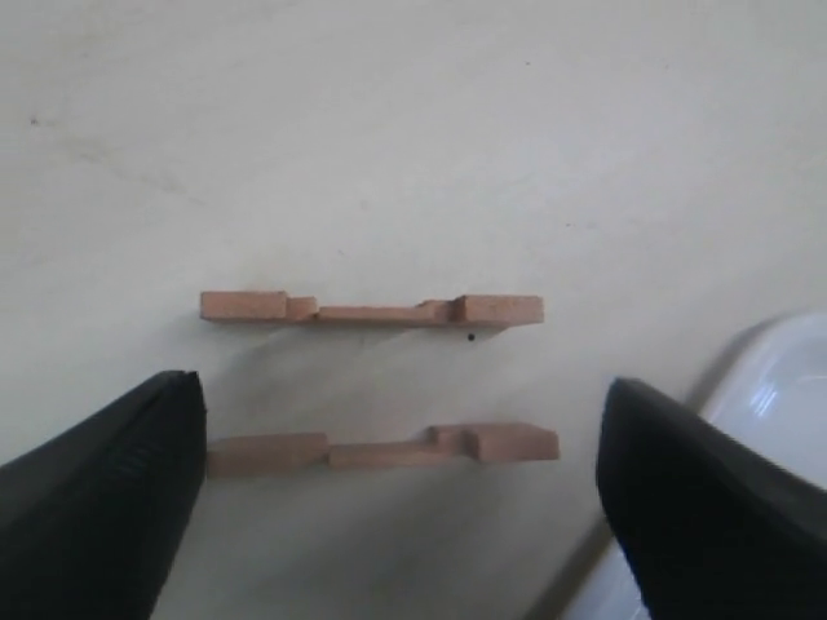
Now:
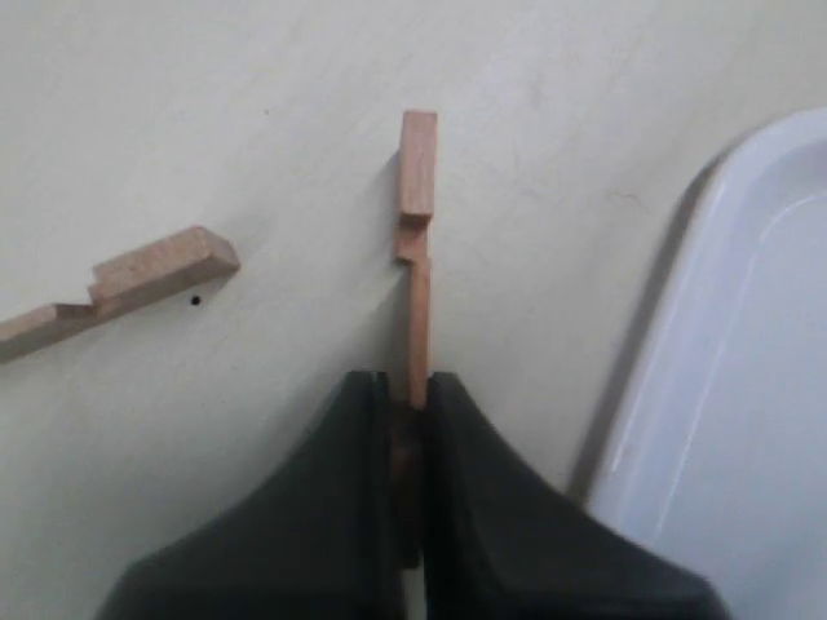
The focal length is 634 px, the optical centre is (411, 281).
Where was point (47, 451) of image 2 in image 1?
[330, 400]
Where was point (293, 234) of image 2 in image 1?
[555, 319]
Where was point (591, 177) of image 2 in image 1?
[776, 368]
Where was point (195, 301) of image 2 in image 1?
[471, 337]
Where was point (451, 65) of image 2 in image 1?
[705, 247]
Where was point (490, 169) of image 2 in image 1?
[708, 332]
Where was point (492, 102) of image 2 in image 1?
[725, 285]
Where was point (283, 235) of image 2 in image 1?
[547, 316]
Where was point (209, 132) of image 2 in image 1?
[524, 224]
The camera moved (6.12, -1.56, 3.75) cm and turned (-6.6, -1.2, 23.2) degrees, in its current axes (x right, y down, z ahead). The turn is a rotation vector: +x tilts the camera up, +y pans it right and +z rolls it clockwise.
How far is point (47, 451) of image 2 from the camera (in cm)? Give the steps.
Match in image 1: (330, 400)
Lens distortion: small
Without the rotation = (330, 400) rotated by (6.6, 1.2, -23.2) degrees = (382, 347)
Disparity in x = 382 - 47 = 335 px
Pixels from centre = 382 - 411 = -29 px
Depth = (focal length * move right - pixels from centre * move ahead) / disparity = (634 * 6.12 - (-29) * 3.75) / 335 = (3880.08 - (-108.75)) / 335 = 3988.83 / 335 = 11.9 cm
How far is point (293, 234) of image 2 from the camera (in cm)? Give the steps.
Match in image 1: (555, 319)
Lens distortion: small
Without the rotation = (555, 319) rotated by (6.6, 1.2, -23.2) degrees = (558, 185)
Disparity in x = 558 - 293 = 265 px
Pixels from centre = 558 - 411 = 147 px
Depth = (focal length * move right - pixels from centre * move ahead) / disparity = (634 * 6.12 - 147 * 3.75) / 265 = (3880.08 - 551.25) / 265 = 3328.83 / 265 = 12.6 cm
